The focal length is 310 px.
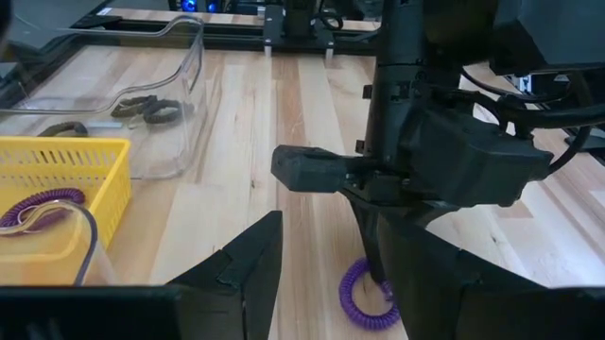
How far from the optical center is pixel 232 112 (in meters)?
0.405

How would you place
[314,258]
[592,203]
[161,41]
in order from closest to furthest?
[314,258] → [592,203] → [161,41]

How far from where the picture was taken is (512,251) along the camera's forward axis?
0.277 m

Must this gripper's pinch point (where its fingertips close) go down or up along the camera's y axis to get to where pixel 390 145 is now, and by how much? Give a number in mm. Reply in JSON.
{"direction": "up", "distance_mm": 35}

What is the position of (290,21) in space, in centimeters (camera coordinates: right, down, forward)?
(-2.4, -26.0, 52.4)

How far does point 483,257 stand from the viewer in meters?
0.271

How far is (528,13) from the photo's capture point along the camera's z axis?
0.124 metres

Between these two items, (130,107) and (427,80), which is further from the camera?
(130,107)

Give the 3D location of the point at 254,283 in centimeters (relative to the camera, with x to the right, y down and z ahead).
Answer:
(-1.1, 2.4, 6.7)

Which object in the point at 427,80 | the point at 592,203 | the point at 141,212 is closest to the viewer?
the point at 427,80

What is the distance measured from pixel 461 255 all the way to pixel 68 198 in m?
0.320

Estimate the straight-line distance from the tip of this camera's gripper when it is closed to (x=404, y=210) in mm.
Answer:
104

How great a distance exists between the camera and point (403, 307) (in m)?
0.086

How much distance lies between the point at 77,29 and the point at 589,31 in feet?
2.180

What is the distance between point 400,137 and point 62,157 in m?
0.281

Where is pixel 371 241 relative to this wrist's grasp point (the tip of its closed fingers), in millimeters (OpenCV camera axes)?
(40, 32, 120)

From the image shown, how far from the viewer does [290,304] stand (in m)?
0.230

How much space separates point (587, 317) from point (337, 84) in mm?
469

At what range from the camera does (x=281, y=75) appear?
488mm

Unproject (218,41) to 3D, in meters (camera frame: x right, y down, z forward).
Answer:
(-0.152, -0.233, 0.538)

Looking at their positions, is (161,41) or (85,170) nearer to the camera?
(85,170)

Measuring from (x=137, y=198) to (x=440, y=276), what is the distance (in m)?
0.295

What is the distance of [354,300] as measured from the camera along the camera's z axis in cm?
23.4

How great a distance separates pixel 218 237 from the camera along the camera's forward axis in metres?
0.267

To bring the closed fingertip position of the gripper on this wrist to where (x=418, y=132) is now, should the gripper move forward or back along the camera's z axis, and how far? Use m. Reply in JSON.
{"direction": "forward", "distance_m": 0.063}

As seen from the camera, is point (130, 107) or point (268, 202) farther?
point (130, 107)

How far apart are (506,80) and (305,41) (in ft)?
1.174
